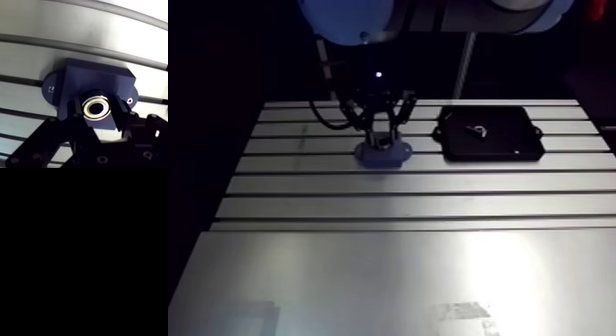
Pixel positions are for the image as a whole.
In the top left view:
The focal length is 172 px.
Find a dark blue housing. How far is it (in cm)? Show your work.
Location: (101, 82)
Edges: (42, 92), (135, 77)
Size in pixels = sqrt((135 - 42)**2 + (92 - 77)**2) = 94 px
Actual size ~ 10.6 cm
Distance from the camera = focal length * actual size / size in pixels = 172 * 10.6 / 94 = 19.4 cm
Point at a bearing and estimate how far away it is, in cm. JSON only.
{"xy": [97, 108], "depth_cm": 18.2}
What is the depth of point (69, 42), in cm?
17.8
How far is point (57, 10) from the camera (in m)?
0.161
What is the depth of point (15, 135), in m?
0.243
